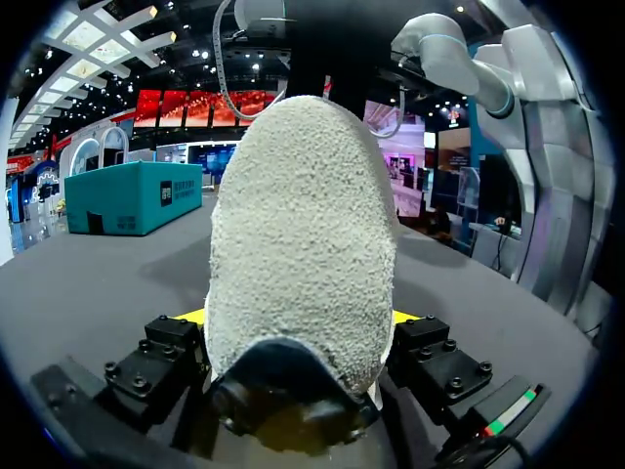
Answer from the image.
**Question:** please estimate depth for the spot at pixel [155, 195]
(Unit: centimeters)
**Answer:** That's 34 cm.

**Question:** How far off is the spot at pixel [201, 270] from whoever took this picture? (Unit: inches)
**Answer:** 9 in or so.

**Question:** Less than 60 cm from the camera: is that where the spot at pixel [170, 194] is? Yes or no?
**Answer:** Yes

